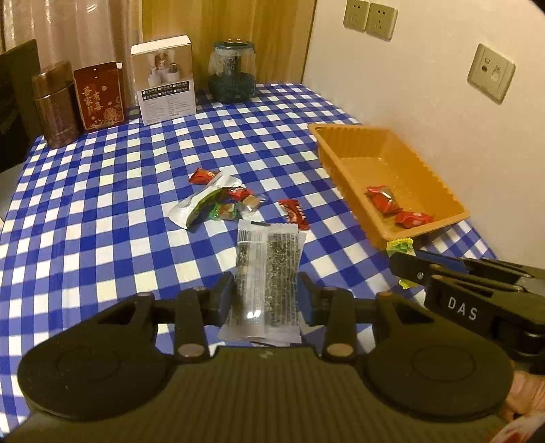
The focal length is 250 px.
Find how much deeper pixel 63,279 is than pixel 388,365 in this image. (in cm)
20.0

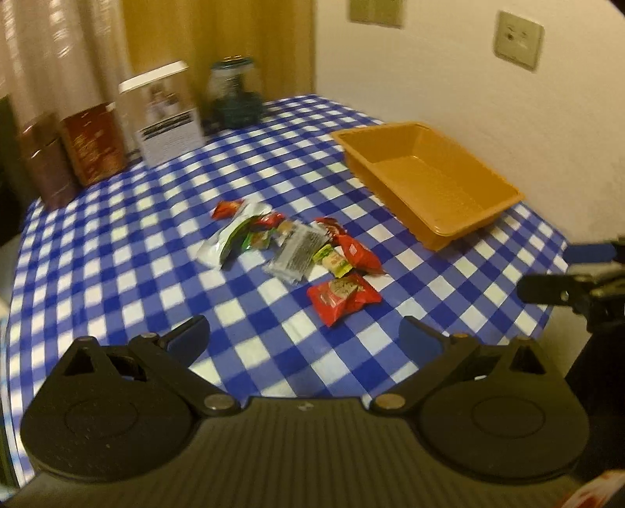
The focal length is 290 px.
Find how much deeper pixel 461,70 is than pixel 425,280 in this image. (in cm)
9.0

